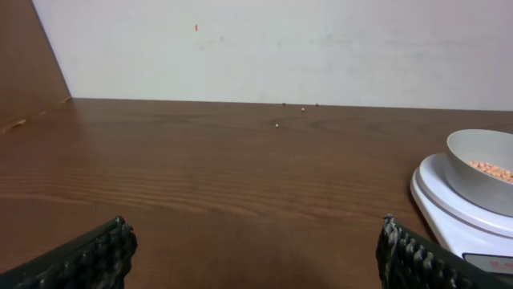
1. How far apart are the jaw tips and the white bowl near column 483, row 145?
(A) 370 mm
(B) 256 mm
A
2. What lateral offset do the fingertips have to make up to be aligned with the scale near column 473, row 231?
(A) right by 221 mm
(B) left by 221 mm
A
3. With 80 mm more along my pointing direction, would I still be short of the scale?
(A) Yes
(B) No
A
